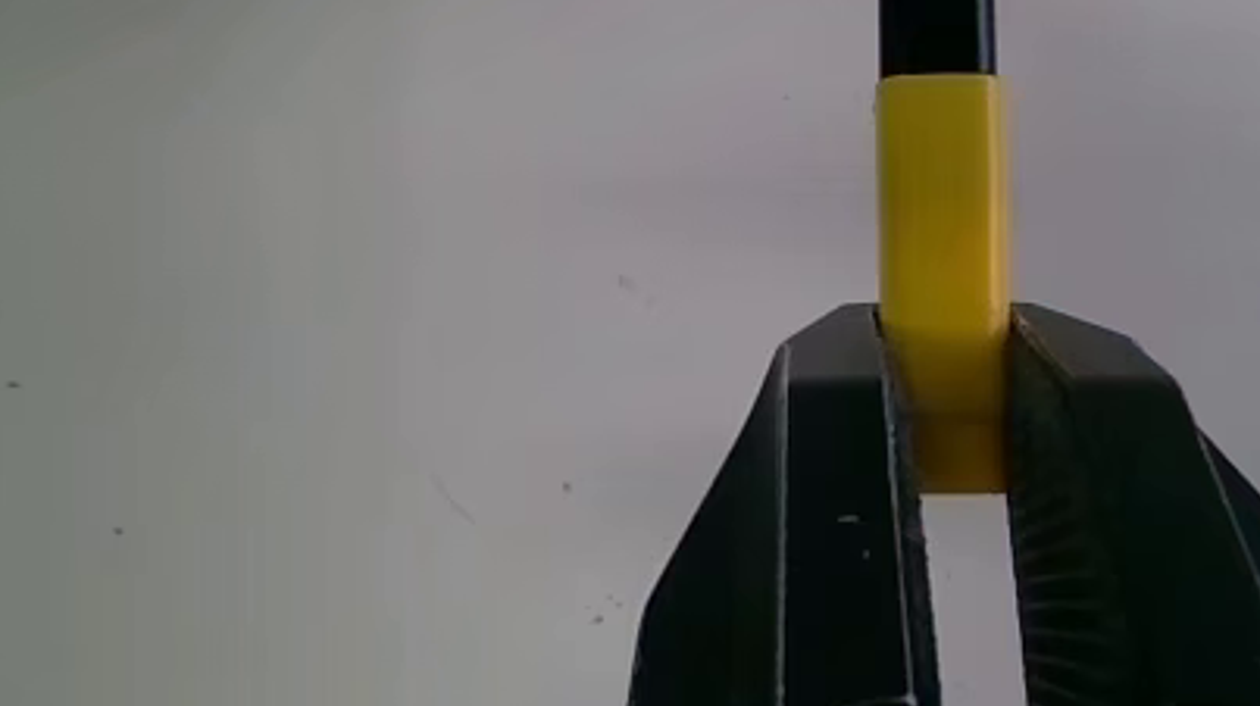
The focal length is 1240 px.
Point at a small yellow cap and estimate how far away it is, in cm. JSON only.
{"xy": [939, 195], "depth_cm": 9.4}
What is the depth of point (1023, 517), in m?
0.088
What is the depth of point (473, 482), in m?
0.173
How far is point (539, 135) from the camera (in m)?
0.192
